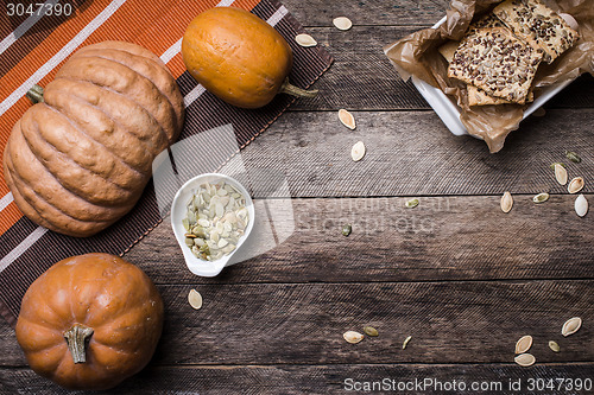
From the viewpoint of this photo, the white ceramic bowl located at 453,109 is 63.3 centimetres away.
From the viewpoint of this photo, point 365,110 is 68.2 centimetres away.
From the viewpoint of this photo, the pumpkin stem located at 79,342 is 58.5 centimetres away.
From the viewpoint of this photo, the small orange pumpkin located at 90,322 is 60.0 centimetres away.
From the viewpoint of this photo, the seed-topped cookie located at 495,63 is 61.9 centimetres away.
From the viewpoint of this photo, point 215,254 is 64.9 centimetres away.
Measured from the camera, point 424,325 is 68.6 centimetres away.
